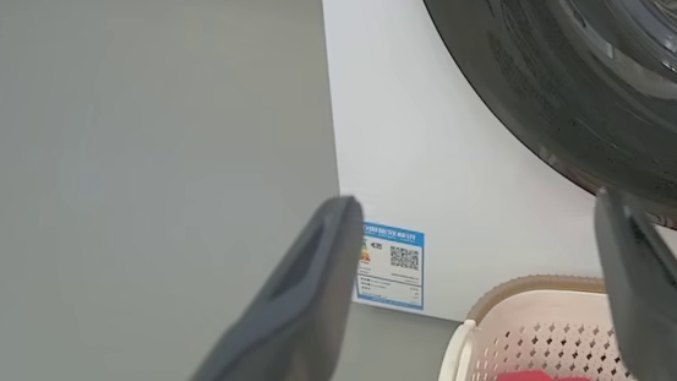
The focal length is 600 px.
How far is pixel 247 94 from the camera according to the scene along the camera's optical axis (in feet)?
2.978

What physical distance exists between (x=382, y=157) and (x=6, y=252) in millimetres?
451

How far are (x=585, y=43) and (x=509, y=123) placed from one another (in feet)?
0.225

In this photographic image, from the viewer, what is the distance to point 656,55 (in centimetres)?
33.6

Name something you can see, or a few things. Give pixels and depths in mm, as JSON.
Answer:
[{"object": "basket", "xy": [545, 346], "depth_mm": 488}]

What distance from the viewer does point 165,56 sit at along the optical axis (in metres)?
0.996

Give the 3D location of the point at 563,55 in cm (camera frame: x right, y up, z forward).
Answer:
(13.0, 7.8, 33.7)

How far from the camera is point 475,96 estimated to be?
39.6 centimetres

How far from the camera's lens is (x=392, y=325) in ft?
1.970

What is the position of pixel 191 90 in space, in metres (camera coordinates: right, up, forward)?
(-0.202, 0.144, 0.923)

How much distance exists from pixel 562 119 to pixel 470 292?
0.735ft

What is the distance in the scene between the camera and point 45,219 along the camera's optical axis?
758mm

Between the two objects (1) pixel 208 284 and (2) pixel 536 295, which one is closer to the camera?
(2) pixel 536 295

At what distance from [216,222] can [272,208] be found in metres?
0.059

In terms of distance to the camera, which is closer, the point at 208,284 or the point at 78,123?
the point at 208,284

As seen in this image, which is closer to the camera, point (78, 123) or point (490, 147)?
point (490, 147)

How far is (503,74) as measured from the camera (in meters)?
0.350

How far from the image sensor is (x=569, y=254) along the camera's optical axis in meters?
0.464
